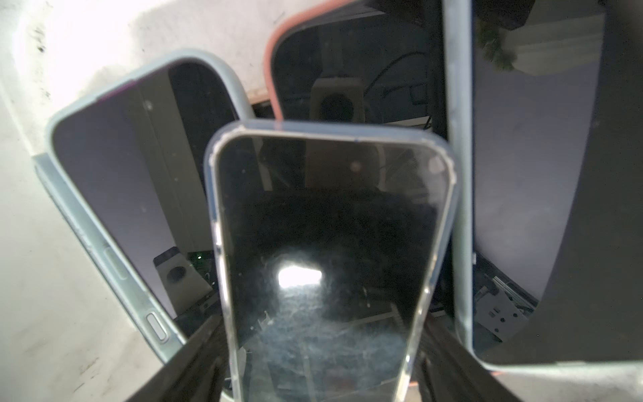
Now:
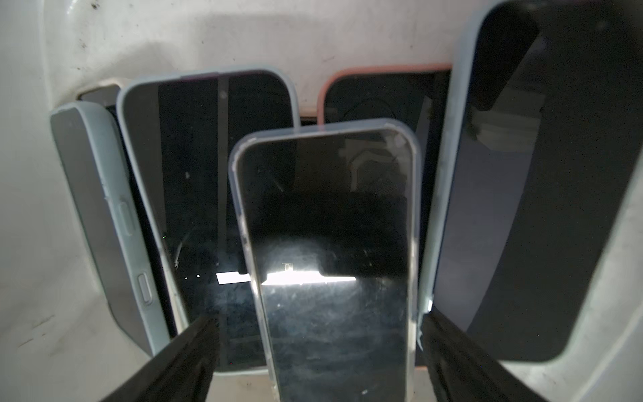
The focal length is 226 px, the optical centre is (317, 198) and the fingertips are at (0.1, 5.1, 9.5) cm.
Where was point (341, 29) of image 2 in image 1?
out of view
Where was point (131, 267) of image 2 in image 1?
[135, 309]
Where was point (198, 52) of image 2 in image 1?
[143, 63]
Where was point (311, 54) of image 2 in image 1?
[257, 19]
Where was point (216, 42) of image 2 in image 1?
[156, 45]
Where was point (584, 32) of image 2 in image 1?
out of view
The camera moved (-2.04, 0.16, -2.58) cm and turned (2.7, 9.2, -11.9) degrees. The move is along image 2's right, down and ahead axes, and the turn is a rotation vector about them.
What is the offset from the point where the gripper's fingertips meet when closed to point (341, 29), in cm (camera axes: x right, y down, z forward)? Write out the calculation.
In image 1: out of view, so can't triangulate
Depth by eye ≈ 10.5 cm
Right of the camera ≈ 1.1 cm
Down from the camera ≈ -7.3 cm
Offset = (right, down, depth) - fingertips = (1.1, -7.3, 10.5) - (0.1, 5.1, 9.5) = (1.0, -12.4, 1.0) cm
Between the fingers? no
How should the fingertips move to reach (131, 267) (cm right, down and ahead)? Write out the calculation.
In image 1: (135, 309)
Lens distortion: small
With the camera's turn undone = (135, 309) rotated by (-2.7, -9.2, 11.9) degrees = (34, 291)
Shift in x = 34 - 131 = -97 px
Pixels from centre = 34 - 317 = -283 px
Depth = (focal length · move right - pixels from centre · move ahead) / shift = (226 · (-2.04) - (-283) · (-2.58)) / (-97) = (-461.04 - 730.14) / (-97) = -1191.18 / (-97) = 12.3 cm
Right of the camera ≈ -10.2 cm
Down from the camera ≈ 3.5 cm
Offset = (right, down, depth) - fingertips = (-10.2, 3.5, 12.3) - (0.1, 5.1, 9.5) = (-10.3, -1.6, 2.8) cm
Between the fingers? no
